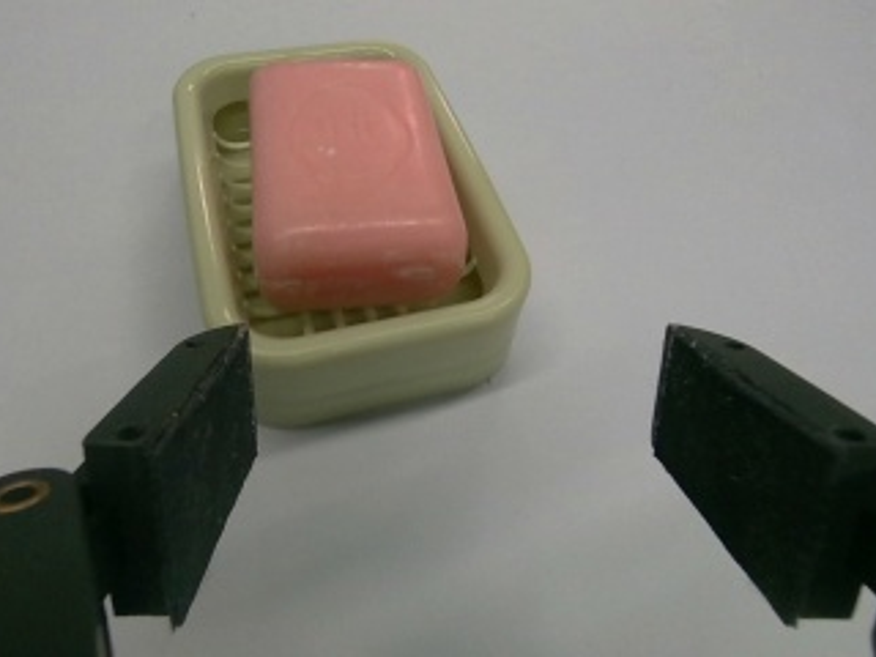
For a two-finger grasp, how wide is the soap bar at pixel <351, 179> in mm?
51 mm
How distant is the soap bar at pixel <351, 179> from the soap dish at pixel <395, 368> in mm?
48 mm
